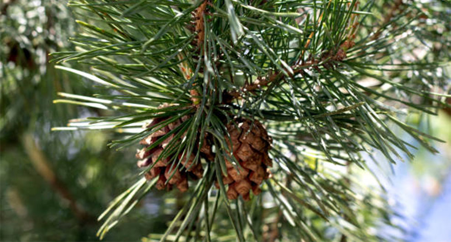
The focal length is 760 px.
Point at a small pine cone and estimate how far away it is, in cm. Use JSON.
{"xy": [169, 161], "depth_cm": 45.6}
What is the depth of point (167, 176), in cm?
47.0
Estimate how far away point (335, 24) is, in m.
0.453
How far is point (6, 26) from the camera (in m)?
0.655
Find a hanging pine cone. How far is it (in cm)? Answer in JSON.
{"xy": [247, 158], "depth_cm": 46.7}
